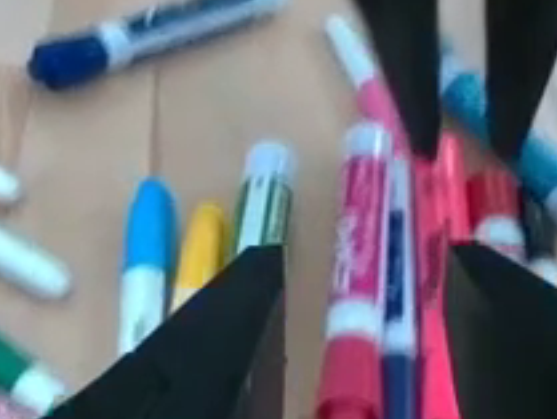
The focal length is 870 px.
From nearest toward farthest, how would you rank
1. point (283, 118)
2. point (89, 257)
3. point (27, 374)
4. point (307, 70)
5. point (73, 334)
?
point (27, 374)
point (73, 334)
point (89, 257)
point (283, 118)
point (307, 70)

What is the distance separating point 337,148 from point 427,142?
8.0 cm

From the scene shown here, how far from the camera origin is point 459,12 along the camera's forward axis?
41.1 cm

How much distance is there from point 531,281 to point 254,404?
35 mm

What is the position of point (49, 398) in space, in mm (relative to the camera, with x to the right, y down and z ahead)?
(-58, 47, 223)

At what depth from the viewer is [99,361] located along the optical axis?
0.798 feet

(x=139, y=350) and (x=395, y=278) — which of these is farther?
(x=395, y=278)

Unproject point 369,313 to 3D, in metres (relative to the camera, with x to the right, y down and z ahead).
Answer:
(0.026, 0.029, 0.250)

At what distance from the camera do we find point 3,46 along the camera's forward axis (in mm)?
333

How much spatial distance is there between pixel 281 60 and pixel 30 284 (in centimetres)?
15.3

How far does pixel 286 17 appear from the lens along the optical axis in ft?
1.250

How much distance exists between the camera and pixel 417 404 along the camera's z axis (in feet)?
0.781

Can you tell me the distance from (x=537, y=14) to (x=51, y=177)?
0.533 ft

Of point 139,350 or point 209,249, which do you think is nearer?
point 139,350

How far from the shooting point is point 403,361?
24.5 centimetres

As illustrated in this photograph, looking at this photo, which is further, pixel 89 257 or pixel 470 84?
pixel 470 84

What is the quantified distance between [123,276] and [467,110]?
6.15 inches

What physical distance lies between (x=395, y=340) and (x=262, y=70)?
0.469 feet

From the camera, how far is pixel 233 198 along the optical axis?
0.969 feet

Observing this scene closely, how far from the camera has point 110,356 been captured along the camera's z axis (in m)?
0.245

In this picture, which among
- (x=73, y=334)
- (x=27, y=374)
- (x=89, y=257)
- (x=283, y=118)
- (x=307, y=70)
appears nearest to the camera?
(x=27, y=374)

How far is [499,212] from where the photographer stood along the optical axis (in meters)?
0.290

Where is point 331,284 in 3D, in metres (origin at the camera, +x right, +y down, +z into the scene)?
(0.016, 0.022, 0.261)
